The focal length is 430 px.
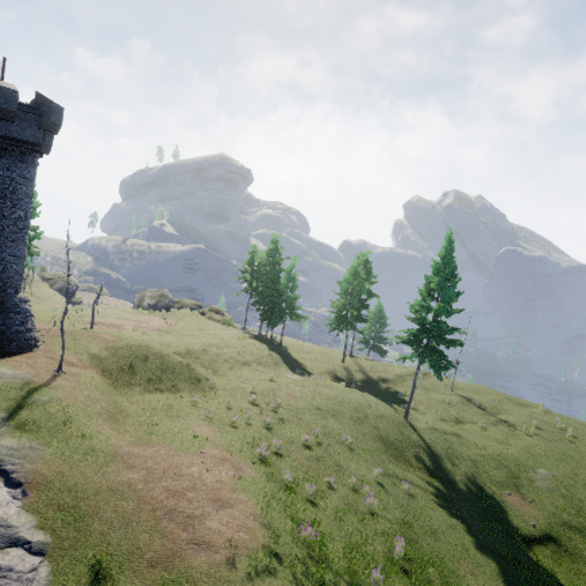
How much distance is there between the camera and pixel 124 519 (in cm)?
1513

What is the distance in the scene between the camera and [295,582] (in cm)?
1414

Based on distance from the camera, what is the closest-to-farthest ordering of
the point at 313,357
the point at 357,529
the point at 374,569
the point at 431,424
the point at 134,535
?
the point at 134,535, the point at 374,569, the point at 357,529, the point at 431,424, the point at 313,357

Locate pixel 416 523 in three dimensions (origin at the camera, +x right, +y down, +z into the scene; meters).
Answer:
(6.11, 11.60, 23.85)

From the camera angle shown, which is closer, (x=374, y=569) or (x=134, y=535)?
(x=134, y=535)

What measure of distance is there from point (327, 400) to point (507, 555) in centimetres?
1420

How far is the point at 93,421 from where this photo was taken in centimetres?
2016

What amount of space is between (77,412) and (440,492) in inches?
870

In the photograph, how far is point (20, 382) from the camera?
21133mm

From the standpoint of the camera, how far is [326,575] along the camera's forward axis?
1559cm

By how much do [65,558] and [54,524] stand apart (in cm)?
134

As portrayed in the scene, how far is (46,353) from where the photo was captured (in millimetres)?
25916

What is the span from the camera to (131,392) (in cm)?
2694

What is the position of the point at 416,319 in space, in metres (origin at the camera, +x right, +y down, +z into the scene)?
(9.52, 1.94, 35.50)

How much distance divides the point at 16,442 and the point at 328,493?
14.6m

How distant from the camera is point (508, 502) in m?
29.9

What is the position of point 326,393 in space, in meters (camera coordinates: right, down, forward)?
(2.49, 8.07, 36.47)

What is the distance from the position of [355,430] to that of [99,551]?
20994mm

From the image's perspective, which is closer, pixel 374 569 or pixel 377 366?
pixel 374 569

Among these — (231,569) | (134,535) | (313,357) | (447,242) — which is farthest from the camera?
(313,357)

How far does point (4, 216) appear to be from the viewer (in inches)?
967

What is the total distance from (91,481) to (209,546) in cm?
540

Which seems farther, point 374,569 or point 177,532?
point 374,569
